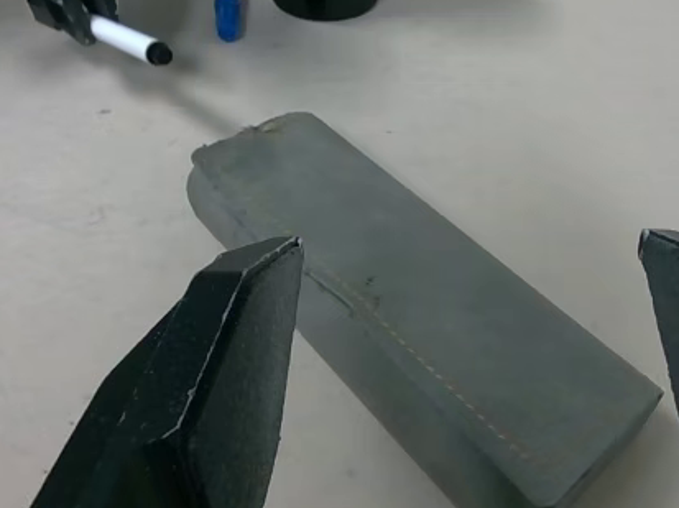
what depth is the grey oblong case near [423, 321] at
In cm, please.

17.0 centimetres.

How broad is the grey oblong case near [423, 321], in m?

0.056 metres.

